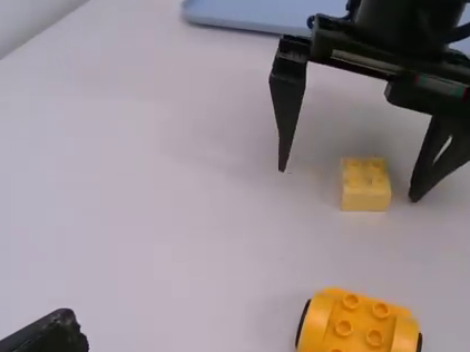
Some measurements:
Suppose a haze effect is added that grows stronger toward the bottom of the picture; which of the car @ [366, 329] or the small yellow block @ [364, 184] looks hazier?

the car

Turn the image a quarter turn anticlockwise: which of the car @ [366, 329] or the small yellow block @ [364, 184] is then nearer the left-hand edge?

the small yellow block

